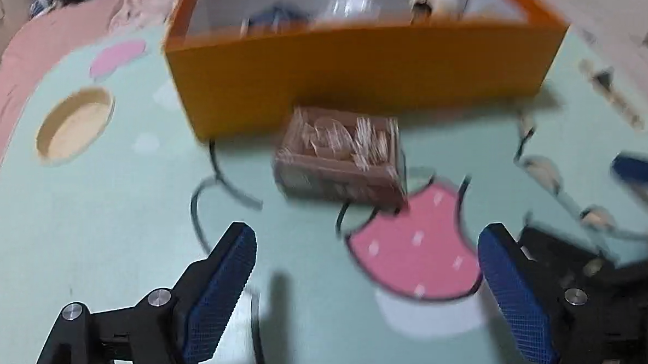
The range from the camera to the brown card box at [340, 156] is 16 cm.
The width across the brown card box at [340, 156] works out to 6 cm.
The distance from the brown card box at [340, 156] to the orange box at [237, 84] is 6 cm.
